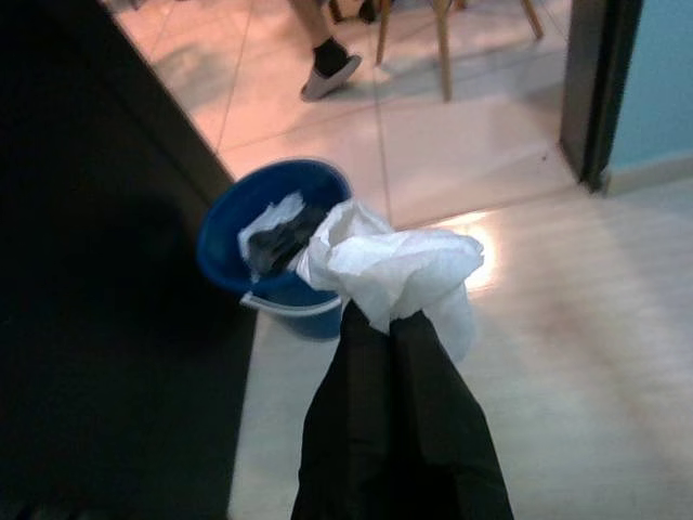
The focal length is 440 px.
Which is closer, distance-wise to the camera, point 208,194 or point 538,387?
point 538,387

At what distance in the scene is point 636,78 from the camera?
709mm

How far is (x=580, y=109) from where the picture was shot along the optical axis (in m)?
0.84

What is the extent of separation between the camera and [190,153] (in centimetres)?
89.1

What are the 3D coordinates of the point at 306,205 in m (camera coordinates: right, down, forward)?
(-0.086, -0.113, 0.885)

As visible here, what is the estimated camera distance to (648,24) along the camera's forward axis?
63.7 centimetres

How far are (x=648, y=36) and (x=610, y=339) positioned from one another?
48.4 cm

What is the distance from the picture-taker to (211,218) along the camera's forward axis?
80.9 cm

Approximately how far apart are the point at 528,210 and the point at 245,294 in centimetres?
62.4

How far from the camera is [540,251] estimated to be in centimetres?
88.6

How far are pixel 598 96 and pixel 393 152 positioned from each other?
20.63 inches

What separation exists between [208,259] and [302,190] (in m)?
0.23

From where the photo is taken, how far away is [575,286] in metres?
0.83

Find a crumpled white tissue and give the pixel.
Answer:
(391, 265)

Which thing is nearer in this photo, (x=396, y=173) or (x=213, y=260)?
(x=213, y=260)

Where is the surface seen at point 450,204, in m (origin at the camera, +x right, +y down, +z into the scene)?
(0.234, -0.133, 1.021)

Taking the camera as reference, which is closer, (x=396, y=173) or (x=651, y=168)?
(x=651, y=168)

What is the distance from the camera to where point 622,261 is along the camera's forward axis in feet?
2.73
